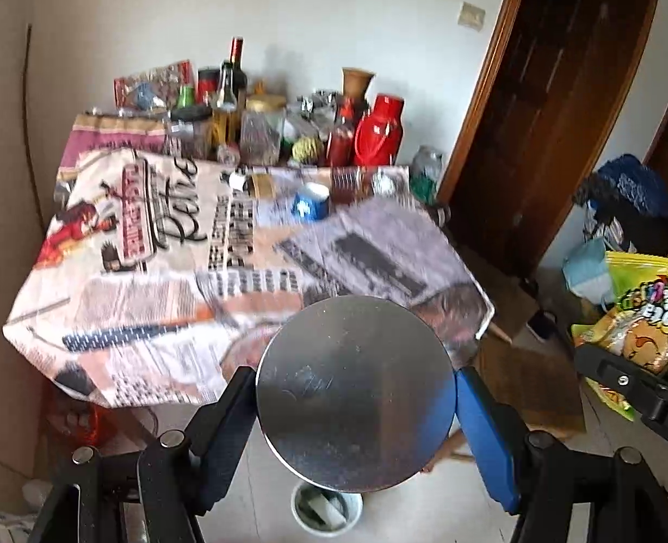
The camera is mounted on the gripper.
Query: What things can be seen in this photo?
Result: A table with a newspaper-print cloth, bottles, jars, a red jug, a blue can, a round metal disc between gripper fingers, a small bin, a snack bag and a wooden door.
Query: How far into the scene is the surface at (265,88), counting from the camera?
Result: About 0.825 metres.
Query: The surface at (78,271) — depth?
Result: About 0.407 metres.
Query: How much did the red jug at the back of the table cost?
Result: Can't tell from the photo.
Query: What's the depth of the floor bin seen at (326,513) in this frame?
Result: About 0.723 metres.
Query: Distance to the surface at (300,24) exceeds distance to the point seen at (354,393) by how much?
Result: About 0.612 metres.
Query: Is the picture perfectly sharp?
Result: No, it's a bit soft.
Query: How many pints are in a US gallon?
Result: Eight pints.
